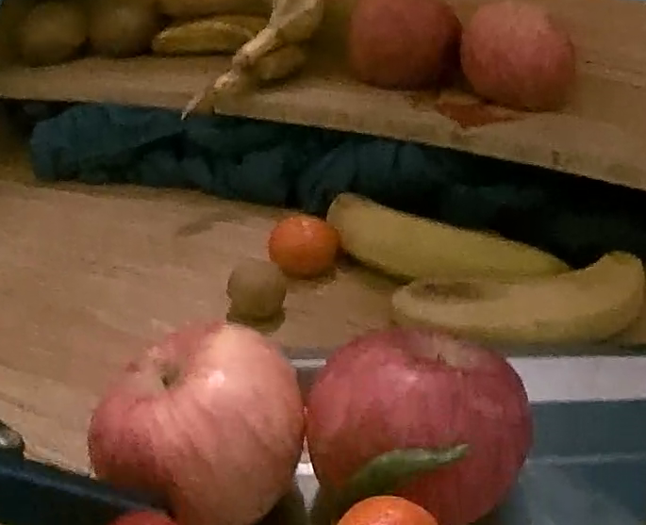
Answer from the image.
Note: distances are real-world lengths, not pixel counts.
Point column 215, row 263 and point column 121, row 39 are 22.9 centimeters apart.
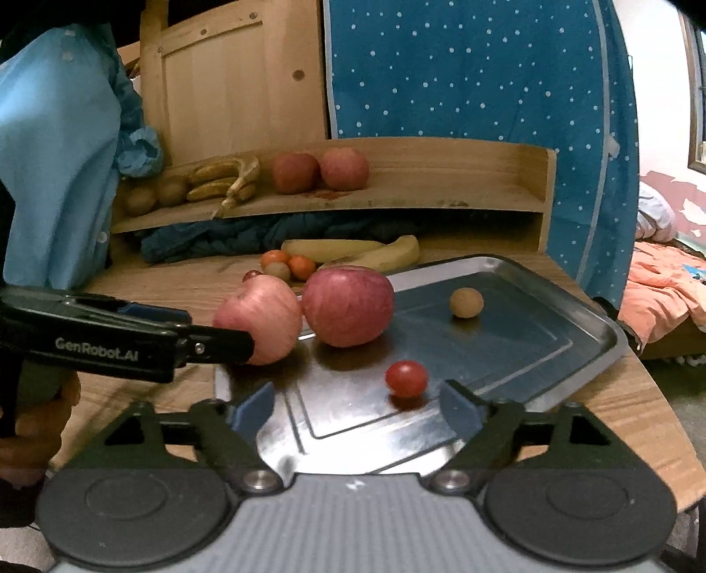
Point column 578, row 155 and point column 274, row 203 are 44.7 centimeters apart.
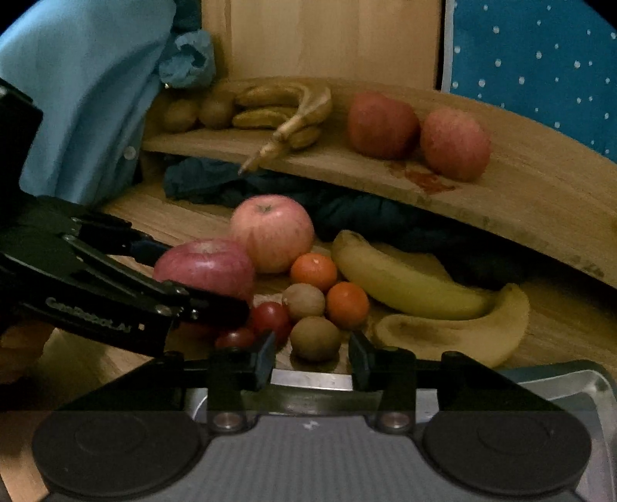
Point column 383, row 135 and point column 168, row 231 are 23.2 centimeters apart.
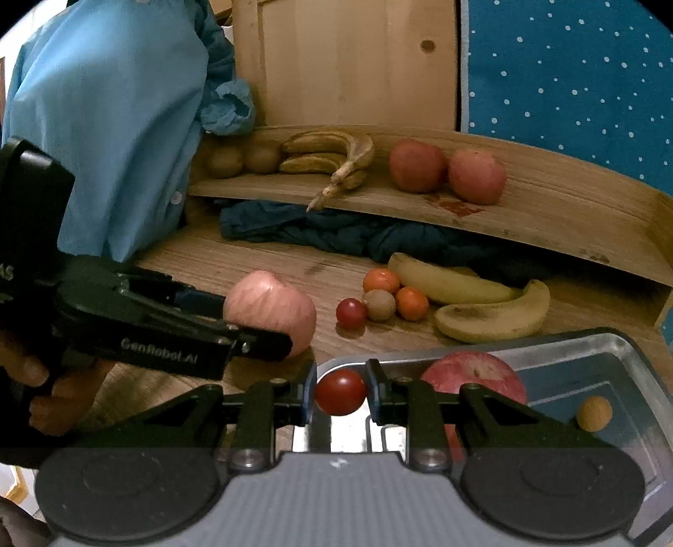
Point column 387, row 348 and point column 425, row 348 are 3.0 centimeters apart.
